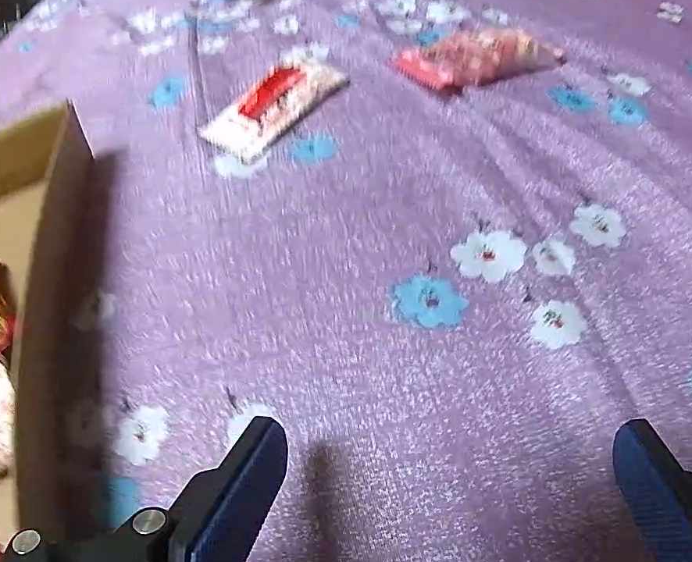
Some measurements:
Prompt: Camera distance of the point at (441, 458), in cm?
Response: 13.1

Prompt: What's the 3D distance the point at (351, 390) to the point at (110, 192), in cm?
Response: 15.4

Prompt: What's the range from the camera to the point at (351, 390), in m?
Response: 0.147

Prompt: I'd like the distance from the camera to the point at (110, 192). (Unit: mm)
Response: 211

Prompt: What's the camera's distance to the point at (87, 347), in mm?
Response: 165

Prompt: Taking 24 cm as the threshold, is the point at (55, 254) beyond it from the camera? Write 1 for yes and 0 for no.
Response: 0

